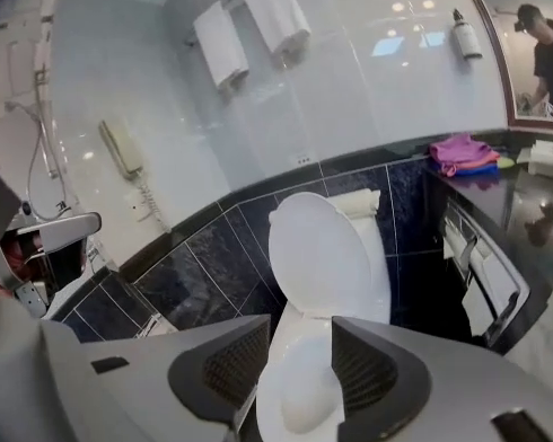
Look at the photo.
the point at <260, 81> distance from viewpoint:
54.5 centimeters
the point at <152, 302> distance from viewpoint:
47.3 centimeters
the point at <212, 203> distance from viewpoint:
75.2 centimeters
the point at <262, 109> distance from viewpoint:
59.5 centimeters
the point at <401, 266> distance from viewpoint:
63.2 centimeters
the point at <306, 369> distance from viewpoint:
48.3 centimeters
